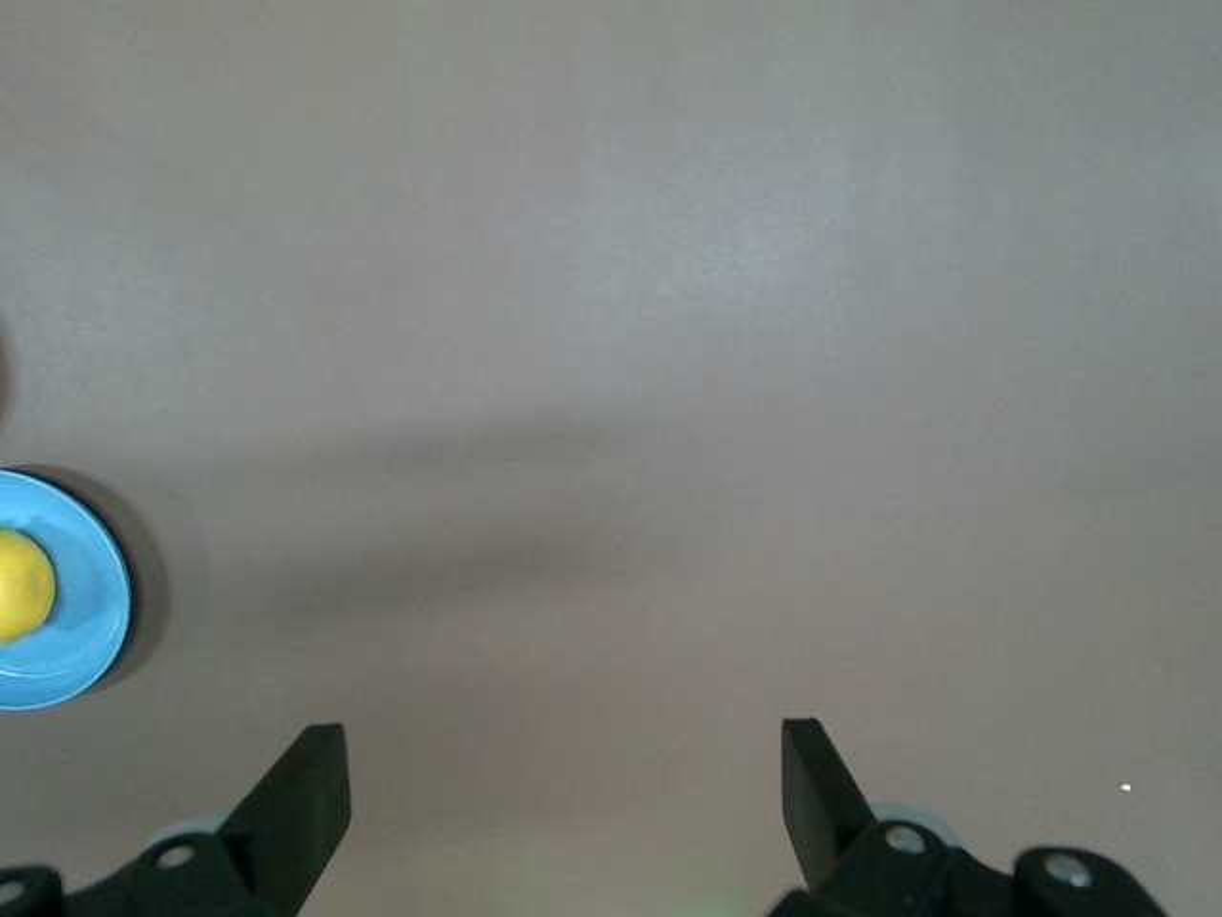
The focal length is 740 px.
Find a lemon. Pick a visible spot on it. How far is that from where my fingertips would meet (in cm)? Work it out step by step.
Where the fingertips would meet: at (567, 730), depth ≈ 16.4 cm
Lemon: at (18, 585), depth ≈ 54.3 cm
Forward = object depth - fingertip depth = 54.3 - 16.4 = 37.9 cm
Right of the fingertips ≈ -43.2 cm
Down from the fingertips ≈ 3.2 cm
Distance = √(forward² + right² + down²) = √(37.9² + (-43.2)² + 3.2²) = 57.6 cm
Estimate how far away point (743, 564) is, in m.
0.598
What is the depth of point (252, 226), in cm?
54.9
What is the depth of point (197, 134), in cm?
53.7
